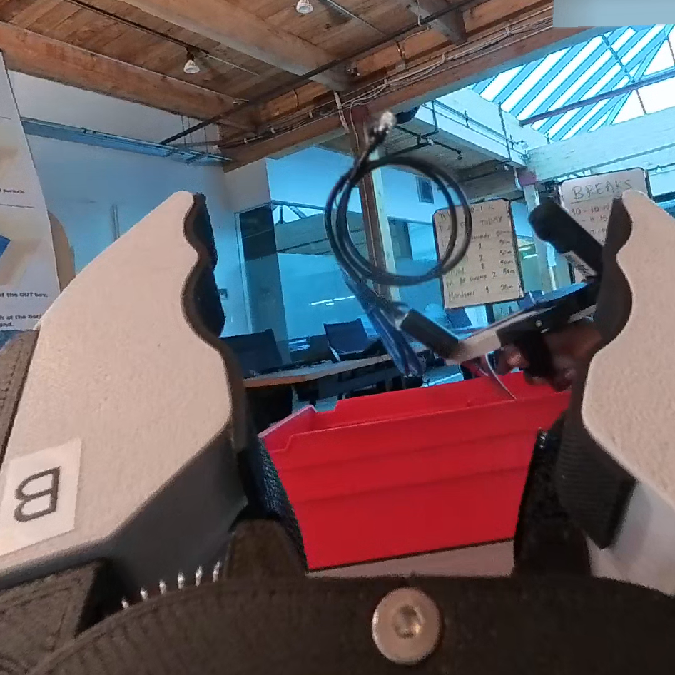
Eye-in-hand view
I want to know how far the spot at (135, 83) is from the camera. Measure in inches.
Depth: 191.5 in.
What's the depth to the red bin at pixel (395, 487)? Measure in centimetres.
Looks like 46.5 cm.
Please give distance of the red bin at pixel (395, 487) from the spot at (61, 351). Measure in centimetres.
~40.0 cm
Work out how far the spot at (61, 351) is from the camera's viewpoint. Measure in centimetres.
Roughly 9.0 cm.
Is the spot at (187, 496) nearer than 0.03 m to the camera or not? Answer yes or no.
no
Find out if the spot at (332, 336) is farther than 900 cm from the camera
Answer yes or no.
no
